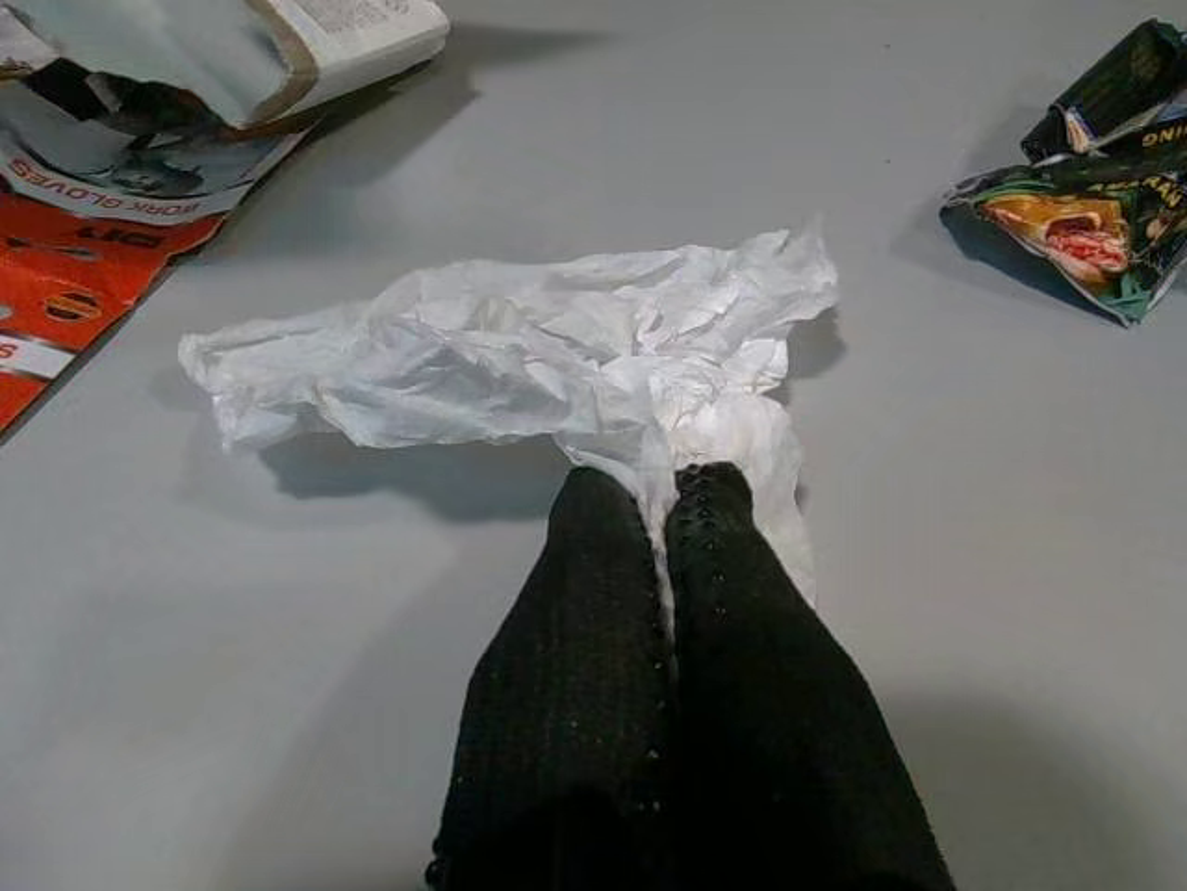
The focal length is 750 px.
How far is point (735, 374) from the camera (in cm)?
12.1
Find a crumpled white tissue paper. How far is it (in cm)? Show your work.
Location: (540, 355)
Endpoints: (186, 371), (777, 403)
Apparent size = √((777 − 186)² + (403 − 371)²) = 592 px
True size ≈ 9.2 cm
Distance from the camera = focal length × true size ÷ apparent size = 750 × 9.2 ÷ 592 = 11.7 cm
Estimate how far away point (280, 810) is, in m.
0.077
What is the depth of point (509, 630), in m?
0.069
